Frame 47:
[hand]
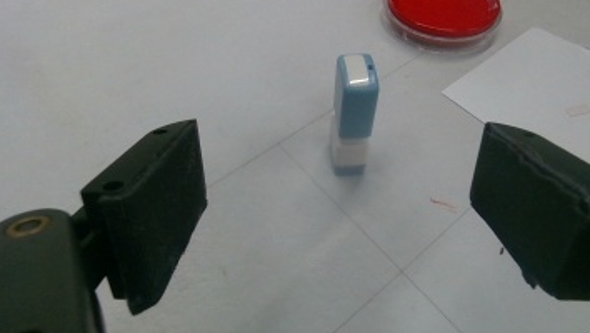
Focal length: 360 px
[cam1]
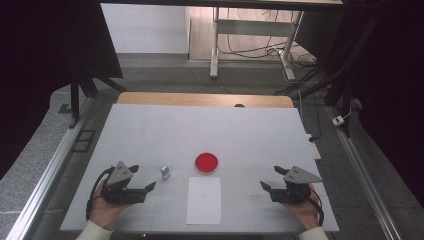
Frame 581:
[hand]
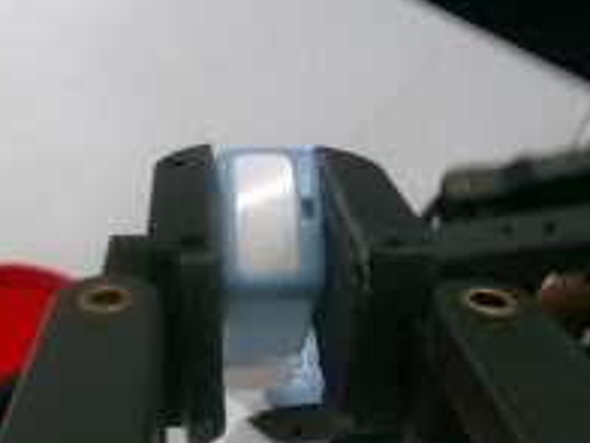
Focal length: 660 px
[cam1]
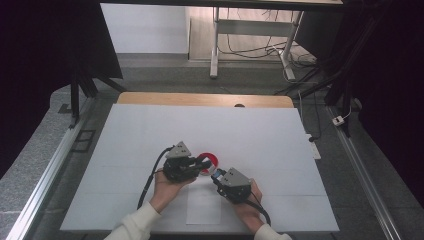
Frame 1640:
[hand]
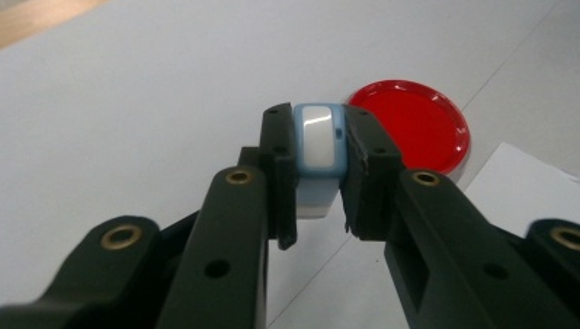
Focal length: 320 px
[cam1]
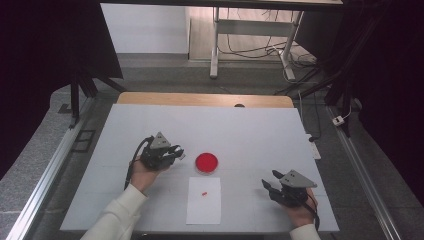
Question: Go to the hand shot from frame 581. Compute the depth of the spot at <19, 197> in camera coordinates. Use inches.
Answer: 9.3 in

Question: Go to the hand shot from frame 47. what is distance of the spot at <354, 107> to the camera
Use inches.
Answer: 5.8 in

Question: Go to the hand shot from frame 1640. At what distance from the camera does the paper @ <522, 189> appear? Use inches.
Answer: 7.2 in

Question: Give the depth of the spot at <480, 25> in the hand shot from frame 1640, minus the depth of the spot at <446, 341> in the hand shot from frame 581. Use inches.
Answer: 7.4 in

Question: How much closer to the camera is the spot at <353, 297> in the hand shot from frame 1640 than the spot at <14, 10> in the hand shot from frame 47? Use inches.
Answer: 4.9 in

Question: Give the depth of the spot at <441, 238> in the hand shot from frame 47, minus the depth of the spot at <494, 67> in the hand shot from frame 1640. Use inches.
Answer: -2.8 in

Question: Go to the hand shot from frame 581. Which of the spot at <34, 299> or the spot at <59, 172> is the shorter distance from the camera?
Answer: the spot at <34, 299>

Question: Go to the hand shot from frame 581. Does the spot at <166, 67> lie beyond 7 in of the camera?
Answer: yes

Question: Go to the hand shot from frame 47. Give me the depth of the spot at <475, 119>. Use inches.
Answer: 8.0 in

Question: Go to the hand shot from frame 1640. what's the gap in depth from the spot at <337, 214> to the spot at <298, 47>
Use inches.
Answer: 2.8 in

